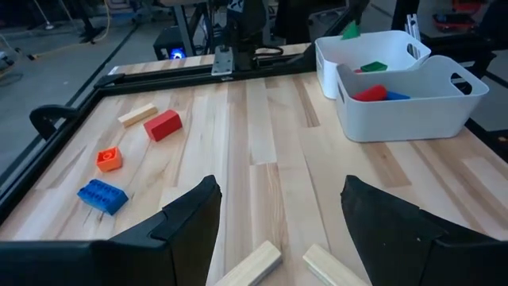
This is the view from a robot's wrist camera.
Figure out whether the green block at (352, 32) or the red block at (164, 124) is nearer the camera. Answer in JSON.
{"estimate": "red block"}
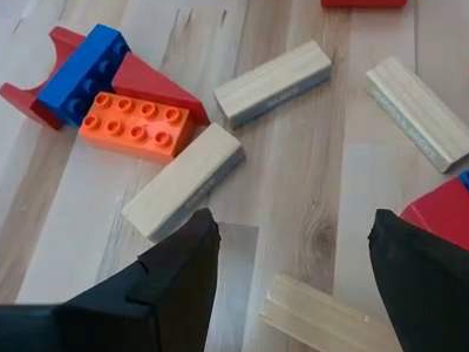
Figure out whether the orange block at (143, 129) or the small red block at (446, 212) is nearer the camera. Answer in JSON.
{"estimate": "small red block"}
